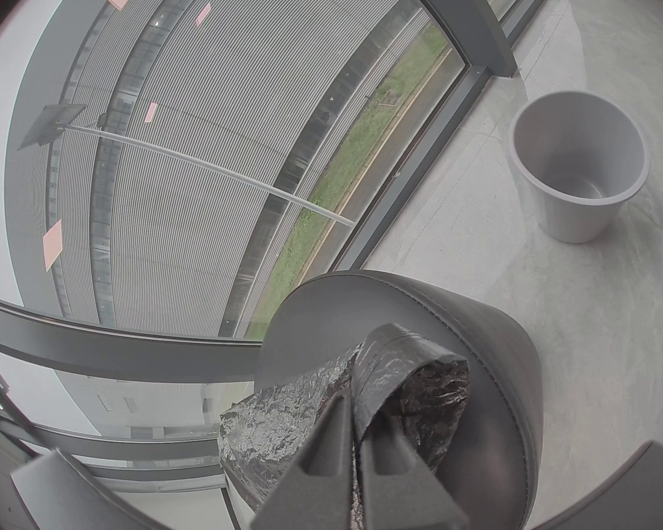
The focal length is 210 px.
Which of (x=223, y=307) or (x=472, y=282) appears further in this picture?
(x=223, y=307)

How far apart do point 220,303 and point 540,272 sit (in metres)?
0.905

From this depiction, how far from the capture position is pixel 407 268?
621mm

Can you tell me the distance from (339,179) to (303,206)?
5.30 inches

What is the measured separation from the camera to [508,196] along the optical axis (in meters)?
0.421

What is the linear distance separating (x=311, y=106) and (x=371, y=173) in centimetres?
27.3

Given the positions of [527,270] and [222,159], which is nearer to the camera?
[527,270]

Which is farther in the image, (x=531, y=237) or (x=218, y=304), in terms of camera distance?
(x=218, y=304)

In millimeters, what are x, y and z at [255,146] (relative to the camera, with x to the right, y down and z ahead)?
(-189, -291, 484)

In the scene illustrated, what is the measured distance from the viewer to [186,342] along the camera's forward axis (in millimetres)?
673

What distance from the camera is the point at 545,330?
1.002 ft

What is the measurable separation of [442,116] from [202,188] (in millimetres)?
736

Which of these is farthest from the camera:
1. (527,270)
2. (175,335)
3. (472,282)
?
(175,335)

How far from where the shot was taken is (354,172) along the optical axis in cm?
63.1

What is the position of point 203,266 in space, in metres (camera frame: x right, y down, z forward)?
(-0.380, 0.000, 0.592)

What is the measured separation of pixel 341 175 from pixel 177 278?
0.576 metres

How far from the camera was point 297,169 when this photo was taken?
0.560 metres

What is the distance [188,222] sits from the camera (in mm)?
510

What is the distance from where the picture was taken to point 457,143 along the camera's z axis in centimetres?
55.7

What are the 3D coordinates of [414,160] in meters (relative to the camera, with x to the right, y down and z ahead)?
(0.260, -0.340, 0.623)

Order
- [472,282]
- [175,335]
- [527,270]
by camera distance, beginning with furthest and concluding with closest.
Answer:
[175,335]
[472,282]
[527,270]

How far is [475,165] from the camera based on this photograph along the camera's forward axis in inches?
19.75

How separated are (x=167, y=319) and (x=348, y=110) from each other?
0.850 m
